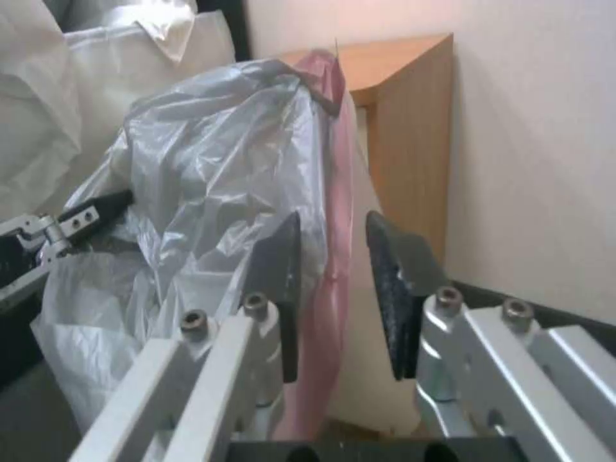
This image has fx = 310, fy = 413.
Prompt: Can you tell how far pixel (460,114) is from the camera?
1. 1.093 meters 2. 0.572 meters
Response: 2

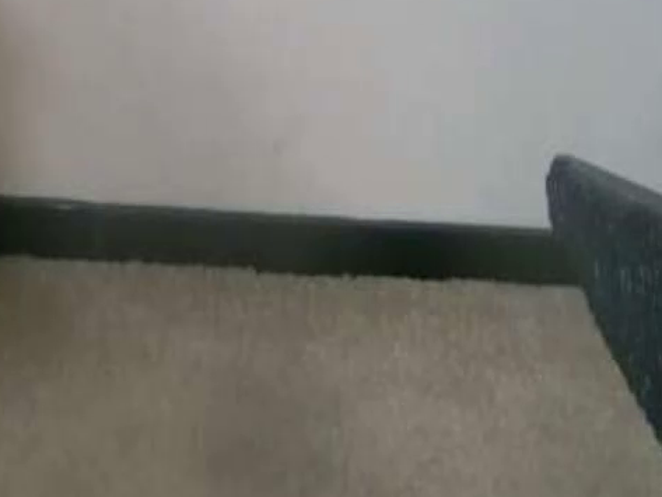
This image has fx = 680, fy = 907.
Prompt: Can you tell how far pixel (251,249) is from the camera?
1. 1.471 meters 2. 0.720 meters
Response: 2

